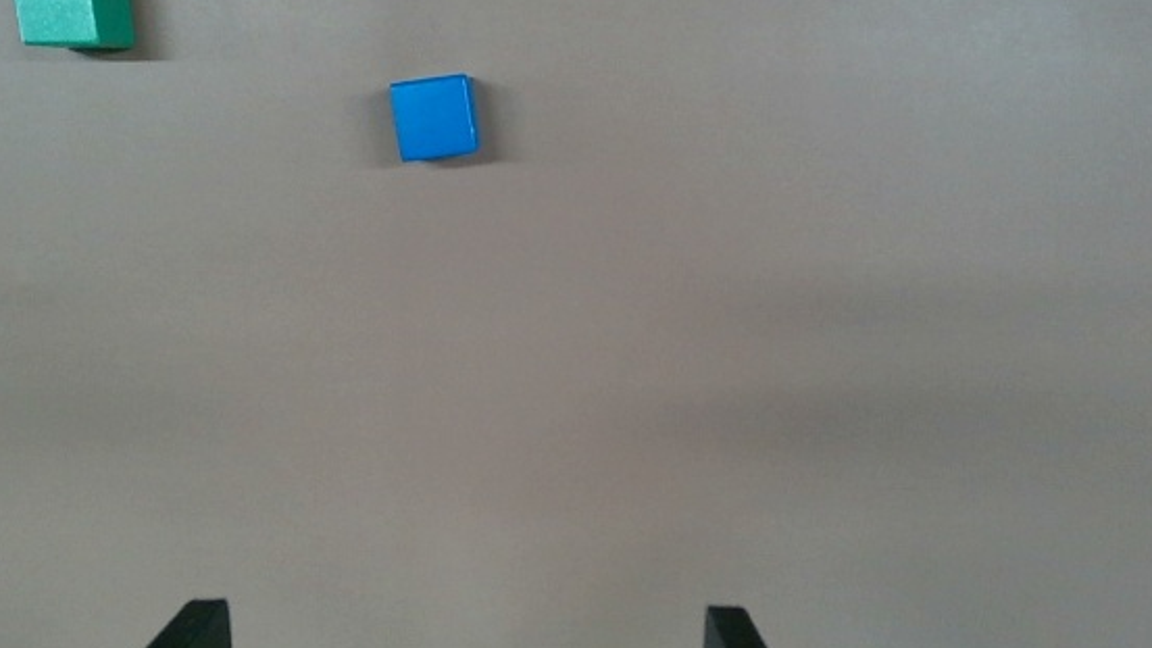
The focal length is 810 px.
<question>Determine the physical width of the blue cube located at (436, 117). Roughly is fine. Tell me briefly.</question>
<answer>The physical width of the blue cube located at (436, 117) comes out to 0.05m.</answer>
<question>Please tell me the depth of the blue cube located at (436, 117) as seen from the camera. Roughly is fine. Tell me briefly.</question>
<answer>The distance from the camera to the blue cube located at (436, 117) is 0.52m.</answer>
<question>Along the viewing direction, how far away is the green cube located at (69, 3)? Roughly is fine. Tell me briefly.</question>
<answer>The green cube located at (69, 3) is at a depth of 0.49m.</answer>
